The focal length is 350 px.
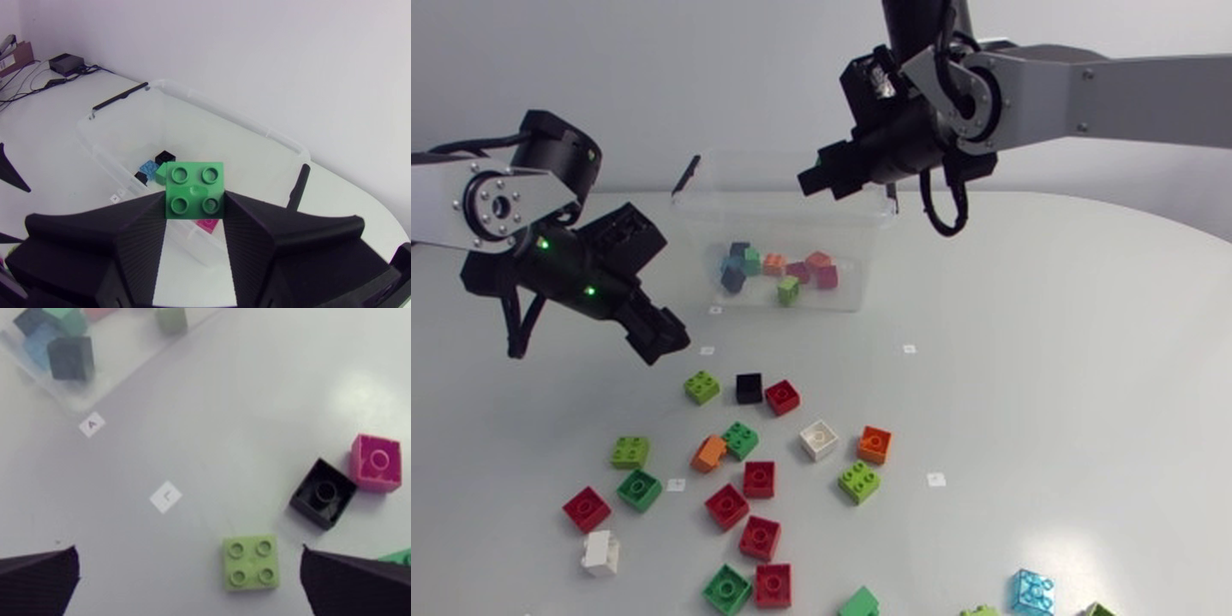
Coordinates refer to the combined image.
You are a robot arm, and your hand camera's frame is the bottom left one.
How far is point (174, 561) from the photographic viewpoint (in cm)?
22.1

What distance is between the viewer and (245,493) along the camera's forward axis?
233mm

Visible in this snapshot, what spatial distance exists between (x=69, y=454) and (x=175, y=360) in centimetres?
11.2

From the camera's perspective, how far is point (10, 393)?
28.7 centimetres

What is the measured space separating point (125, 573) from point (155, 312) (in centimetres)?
18.2

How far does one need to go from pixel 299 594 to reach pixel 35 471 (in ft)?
0.697

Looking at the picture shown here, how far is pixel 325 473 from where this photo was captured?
21.4 centimetres

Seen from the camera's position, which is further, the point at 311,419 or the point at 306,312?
the point at 306,312

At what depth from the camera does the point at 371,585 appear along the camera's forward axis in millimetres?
70

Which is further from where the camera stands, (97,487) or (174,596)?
(97,487)

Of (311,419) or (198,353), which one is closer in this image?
(311,419)

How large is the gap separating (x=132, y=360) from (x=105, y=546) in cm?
14.1

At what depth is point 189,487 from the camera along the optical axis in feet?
0.784

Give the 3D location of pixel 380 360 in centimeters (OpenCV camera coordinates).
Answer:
(14.6, -8.4, 26.2)

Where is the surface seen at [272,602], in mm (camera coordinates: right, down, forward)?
(43, 87, 206)

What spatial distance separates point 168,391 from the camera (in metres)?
0.268

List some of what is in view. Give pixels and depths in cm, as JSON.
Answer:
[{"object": "black brick", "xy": [324, 493], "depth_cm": 21.4}, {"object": "lime brick", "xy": [249, 561], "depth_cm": 19.8}]

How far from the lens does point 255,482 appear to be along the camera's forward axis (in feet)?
0.773
